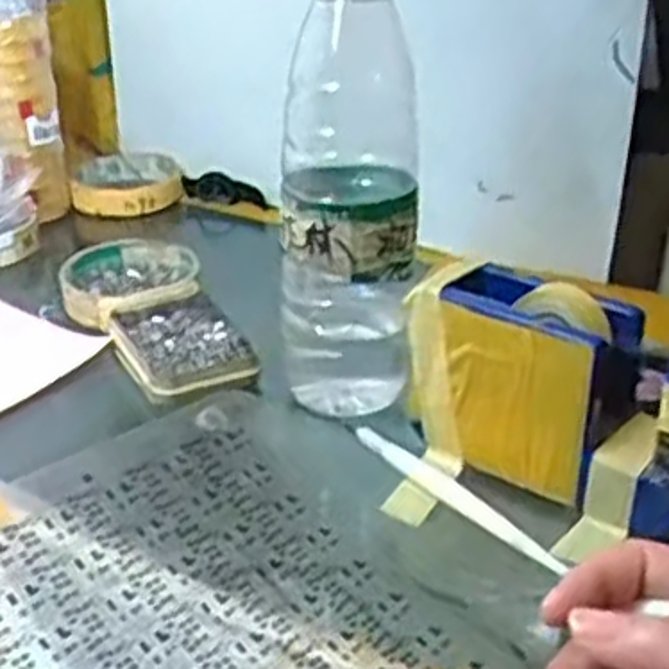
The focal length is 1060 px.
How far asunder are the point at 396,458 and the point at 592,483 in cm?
9.1

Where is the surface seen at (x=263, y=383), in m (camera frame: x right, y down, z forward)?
(-0.038, 0.026, 0.569)

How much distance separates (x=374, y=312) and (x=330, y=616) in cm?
26.9

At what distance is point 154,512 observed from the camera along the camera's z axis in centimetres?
31.4

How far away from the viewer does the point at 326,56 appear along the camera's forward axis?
1.552 feet

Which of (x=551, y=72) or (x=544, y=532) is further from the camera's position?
(x=551, y=72)

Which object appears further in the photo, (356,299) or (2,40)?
(2,40)

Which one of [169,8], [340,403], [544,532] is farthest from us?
[169,8]

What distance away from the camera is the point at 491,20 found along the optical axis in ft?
2.50

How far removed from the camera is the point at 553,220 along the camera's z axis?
73.4 centimetres

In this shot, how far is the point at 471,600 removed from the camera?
1.716 feet

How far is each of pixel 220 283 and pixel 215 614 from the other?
1.866 ft

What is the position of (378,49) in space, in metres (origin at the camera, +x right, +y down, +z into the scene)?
(0.020, -0.130, 0.488)

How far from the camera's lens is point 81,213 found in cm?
80.9

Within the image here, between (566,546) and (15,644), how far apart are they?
10.90 inches

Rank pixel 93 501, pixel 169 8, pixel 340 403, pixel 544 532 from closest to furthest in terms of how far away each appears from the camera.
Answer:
pixel 93 501, pixel 544 532, pixel 340 403, pixel 169 8

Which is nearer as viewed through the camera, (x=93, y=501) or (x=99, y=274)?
(x=93, y=501)

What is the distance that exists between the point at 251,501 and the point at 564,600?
98 mm

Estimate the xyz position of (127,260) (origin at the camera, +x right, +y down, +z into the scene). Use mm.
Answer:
(-137, -49, 700)

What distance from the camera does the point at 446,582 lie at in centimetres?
53.3

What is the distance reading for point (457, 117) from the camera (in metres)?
0.82

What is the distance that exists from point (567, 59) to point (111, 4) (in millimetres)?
364

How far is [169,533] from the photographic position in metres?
0.31
